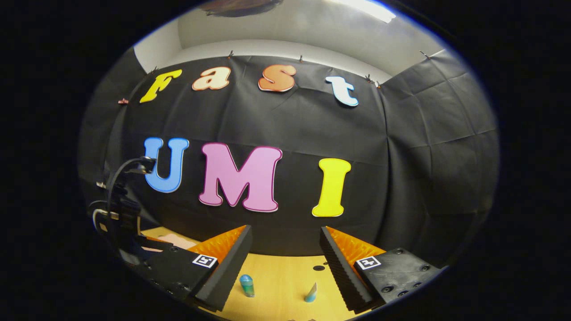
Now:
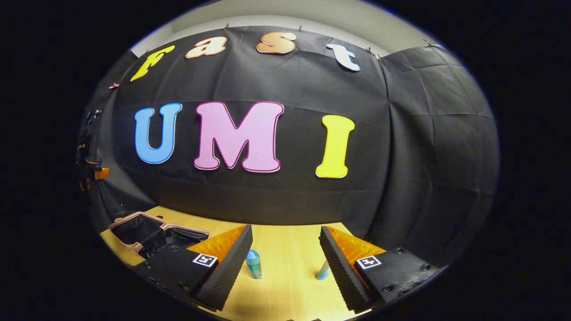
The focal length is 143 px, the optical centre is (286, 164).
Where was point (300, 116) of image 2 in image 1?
[298, 160]
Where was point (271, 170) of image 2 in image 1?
[270, 210]
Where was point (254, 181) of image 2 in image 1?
[254, 219]
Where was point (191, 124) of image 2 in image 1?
[197, 161]
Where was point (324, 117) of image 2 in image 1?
[320, 161]
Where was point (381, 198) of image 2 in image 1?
[378, 231]
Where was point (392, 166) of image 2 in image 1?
[389, 201]
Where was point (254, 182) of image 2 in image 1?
[253, 219]
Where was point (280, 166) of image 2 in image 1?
[278, 207]
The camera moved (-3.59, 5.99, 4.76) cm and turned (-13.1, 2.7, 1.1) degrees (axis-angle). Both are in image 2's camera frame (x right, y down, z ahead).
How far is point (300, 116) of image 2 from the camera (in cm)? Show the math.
Same point in image 1: (298, 160)
Lens distortion: too large to triangulate
Depth ≈ 54.1 cm
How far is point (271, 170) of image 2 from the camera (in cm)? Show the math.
Same point in image 1: (270, 210)
Lens distortion: too large to triangulate
Depth ≈ 56.3 cm
